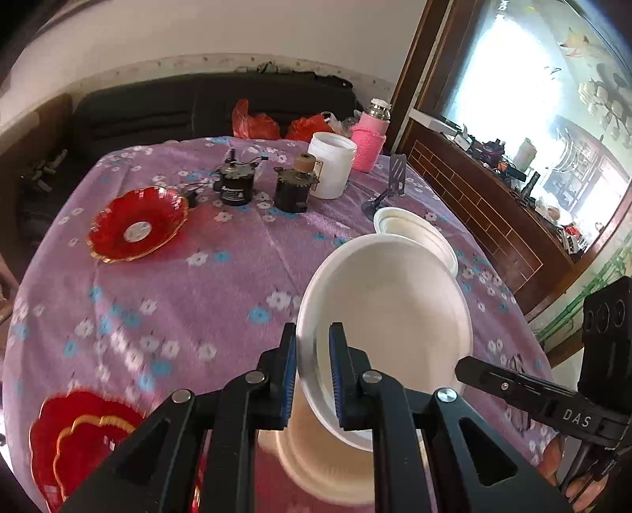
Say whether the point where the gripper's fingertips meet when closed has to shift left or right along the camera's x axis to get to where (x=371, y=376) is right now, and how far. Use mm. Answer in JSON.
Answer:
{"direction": "right", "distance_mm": 20}

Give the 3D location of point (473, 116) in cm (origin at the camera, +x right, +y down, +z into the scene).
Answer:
(93.3, -89.0, 100.0)

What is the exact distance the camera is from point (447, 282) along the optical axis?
0.514 ft

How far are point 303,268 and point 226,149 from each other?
0.369m

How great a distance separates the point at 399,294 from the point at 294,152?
479 millimetres

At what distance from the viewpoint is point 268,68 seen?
1092 millimetres

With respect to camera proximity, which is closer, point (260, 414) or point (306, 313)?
point (260, 414)

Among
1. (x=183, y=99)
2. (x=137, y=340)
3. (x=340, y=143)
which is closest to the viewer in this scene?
(x=137, y=340)

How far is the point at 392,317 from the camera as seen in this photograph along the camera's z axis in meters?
0.158

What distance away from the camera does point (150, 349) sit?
196 mm

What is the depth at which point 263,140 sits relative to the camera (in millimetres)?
542

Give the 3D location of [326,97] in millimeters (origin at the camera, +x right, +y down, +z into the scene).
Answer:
(68, -1020, 1202)

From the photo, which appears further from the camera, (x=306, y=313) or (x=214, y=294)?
(x=214, y=294)

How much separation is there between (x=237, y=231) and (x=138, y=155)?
0.383 m

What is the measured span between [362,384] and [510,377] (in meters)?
0.113

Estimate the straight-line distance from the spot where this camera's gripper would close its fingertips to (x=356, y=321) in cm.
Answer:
3.1

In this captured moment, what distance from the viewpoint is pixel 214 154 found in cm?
46.2

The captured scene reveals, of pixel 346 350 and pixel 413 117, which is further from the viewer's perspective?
pixel 413 117

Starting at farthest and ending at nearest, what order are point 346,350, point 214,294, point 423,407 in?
point 214,294 → point 346,350 → point 423,407

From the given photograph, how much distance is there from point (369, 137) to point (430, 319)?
469mm

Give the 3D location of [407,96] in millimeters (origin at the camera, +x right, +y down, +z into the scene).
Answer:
(617, -1140, 1240)

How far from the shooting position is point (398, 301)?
0.161 m

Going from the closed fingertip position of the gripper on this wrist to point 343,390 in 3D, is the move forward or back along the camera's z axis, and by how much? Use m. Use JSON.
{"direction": "back", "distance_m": 0.057}

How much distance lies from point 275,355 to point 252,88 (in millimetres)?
1439

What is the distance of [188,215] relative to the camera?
1.085 ft

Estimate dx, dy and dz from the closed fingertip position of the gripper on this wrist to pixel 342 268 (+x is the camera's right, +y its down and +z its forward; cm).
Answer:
(1.5, -3.4, 0.2)

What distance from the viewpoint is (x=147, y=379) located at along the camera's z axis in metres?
0.176
